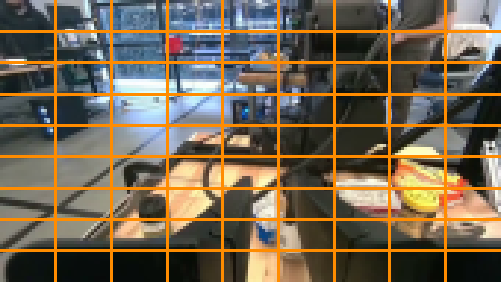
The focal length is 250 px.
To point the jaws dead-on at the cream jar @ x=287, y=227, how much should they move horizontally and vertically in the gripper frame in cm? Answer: Move 4.0 cm to the right and 18.1 cm down to align with the cream jar @ x=287, y=227.
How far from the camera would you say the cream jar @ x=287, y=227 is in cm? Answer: About 36.1 cm from the camera.
